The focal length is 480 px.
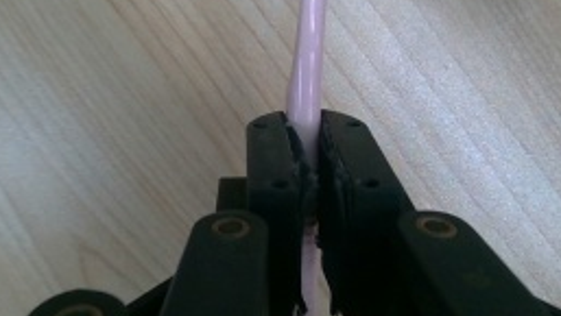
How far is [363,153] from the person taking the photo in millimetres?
87

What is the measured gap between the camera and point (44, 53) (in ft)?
0.492

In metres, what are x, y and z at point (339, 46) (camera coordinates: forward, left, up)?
(0.147, -0.018, 0.035)

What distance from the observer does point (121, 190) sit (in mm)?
154

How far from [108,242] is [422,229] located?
0.115 m

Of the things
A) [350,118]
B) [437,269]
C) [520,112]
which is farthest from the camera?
[520,112]

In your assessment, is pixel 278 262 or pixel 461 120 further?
pixel 461 120

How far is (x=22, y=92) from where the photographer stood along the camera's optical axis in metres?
0.151

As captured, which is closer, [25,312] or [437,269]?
[437,269]

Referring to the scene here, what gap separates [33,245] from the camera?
156 mm

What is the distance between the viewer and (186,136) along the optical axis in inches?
5.95

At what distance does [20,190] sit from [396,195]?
13.1 cm

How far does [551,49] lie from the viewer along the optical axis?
0.145 metres

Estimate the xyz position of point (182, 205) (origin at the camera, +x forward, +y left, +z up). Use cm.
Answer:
(15.3, 3.2, -1.5)

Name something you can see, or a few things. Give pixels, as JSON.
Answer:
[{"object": "pink toothbrush", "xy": [308, 27]}]

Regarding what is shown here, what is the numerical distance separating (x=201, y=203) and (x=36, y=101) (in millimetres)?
64

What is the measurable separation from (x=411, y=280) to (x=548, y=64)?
11.0 centimetres

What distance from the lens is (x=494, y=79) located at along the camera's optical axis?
14.7 centimetres
